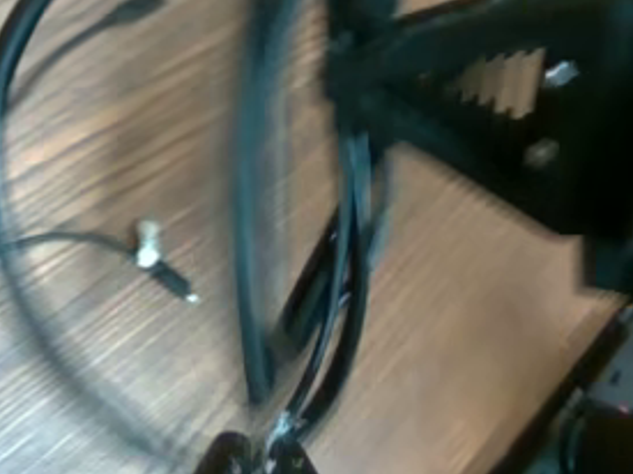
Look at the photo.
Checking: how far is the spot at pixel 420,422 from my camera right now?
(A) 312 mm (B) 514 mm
B
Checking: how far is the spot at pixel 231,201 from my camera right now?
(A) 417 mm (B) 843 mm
A
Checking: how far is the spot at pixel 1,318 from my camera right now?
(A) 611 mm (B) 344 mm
B
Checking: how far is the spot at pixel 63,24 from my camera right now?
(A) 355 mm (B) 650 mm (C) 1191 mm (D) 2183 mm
A
